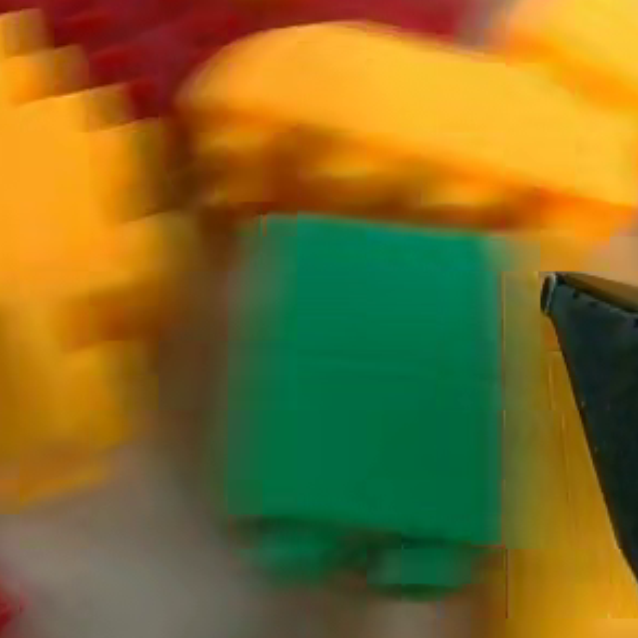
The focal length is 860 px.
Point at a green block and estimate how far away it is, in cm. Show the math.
Pixel: (361, 443)
Edges: (351, 569), (385, 223)
Size in the image = √((385 − 351)² + (569 − 223)²) = 348 px
Actual size ≈ 4.4 cm
Depth = focal length × actual size ÷ size in the image = 860 × 4.4 ÷ 348 = 10.9 cm
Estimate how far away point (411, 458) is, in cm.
10.0
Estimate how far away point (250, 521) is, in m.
0.100
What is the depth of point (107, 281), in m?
0.110
